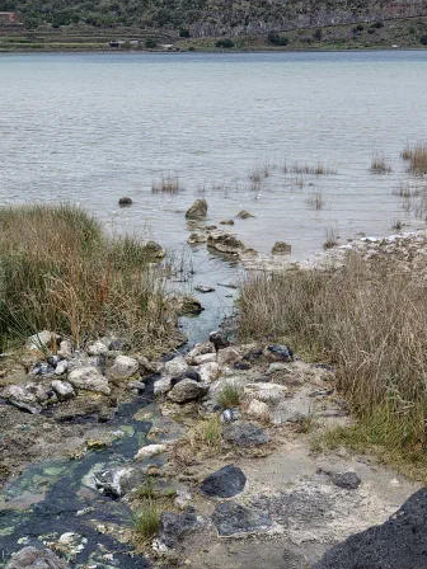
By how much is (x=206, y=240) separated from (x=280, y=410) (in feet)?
27.9

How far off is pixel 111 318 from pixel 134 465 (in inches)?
132

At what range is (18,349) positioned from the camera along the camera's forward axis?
904 centimetres

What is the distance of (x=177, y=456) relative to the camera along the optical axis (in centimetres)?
646

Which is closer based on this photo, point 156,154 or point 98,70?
point 156,154

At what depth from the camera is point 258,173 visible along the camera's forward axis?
23196 millimetres

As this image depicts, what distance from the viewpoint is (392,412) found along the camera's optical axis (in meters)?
6.67

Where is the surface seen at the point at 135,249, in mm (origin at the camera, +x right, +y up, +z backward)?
(-1180, 512, -11799)

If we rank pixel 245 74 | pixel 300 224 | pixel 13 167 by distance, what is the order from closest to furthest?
pixel 300 224 → pixel 13 167 → pixel 245 74

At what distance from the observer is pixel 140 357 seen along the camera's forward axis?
8745mm

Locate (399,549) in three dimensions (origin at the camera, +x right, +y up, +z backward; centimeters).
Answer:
(80, -113, -327)

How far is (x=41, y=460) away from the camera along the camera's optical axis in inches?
256

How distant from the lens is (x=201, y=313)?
11.0 m

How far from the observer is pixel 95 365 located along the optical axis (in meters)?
8.51

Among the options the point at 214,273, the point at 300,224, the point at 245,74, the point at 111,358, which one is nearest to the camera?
the point at 111,358

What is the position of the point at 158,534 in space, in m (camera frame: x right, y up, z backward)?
(-0.38, -1.75, -5.25)

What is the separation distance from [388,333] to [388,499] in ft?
6.67

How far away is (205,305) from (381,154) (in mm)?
17130

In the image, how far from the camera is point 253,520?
17.8ft

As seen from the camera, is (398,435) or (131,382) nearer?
(398,435)

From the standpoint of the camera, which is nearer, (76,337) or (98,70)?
(76,337)

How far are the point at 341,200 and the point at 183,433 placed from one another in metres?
13.7

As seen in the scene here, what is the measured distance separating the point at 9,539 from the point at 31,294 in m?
4.67
